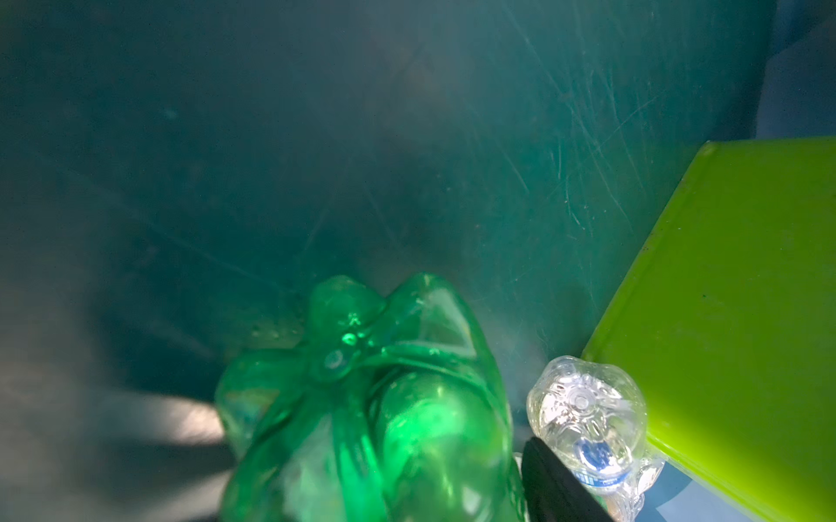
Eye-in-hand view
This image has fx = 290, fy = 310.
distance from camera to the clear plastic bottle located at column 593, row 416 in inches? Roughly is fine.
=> Roughly 6 inches.
